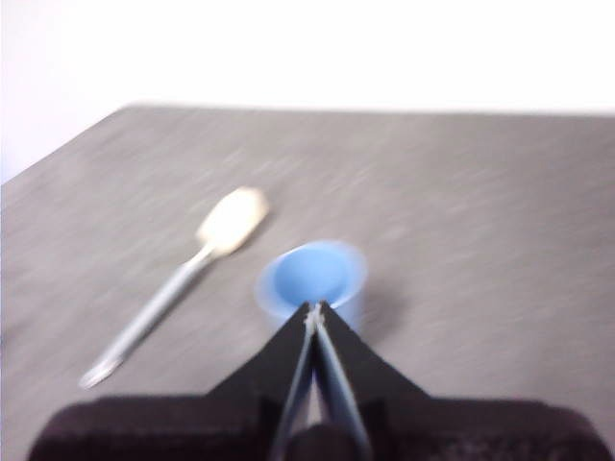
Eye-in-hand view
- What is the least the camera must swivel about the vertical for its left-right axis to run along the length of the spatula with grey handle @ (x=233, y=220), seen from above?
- 52 deg.
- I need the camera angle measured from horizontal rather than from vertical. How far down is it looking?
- 40 deg.
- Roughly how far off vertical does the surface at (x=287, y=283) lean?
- 14 deg.
